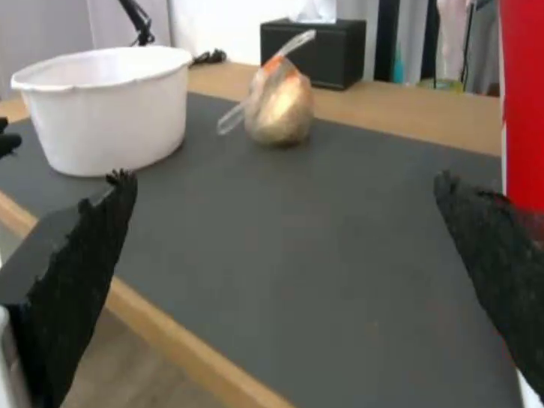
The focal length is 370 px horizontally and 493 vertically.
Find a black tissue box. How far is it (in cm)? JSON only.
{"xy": [321, 52], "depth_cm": 75.0}
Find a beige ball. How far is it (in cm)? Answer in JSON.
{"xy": [279, 106], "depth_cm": 50.5}
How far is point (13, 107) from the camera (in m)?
0.735
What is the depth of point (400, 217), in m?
0.391
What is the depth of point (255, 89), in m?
0.538
